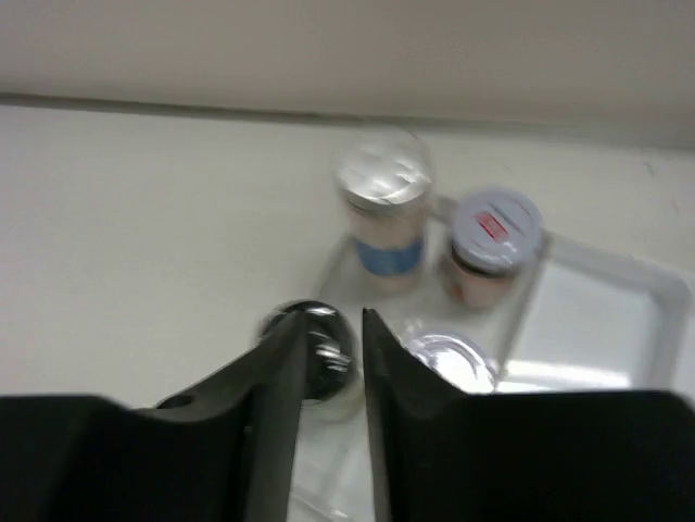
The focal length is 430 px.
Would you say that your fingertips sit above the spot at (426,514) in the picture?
Yes.
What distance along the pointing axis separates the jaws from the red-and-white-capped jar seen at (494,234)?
About 0.110 meters.
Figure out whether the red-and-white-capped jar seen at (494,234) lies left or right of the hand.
Right.
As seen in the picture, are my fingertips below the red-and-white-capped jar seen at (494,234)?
Yes.
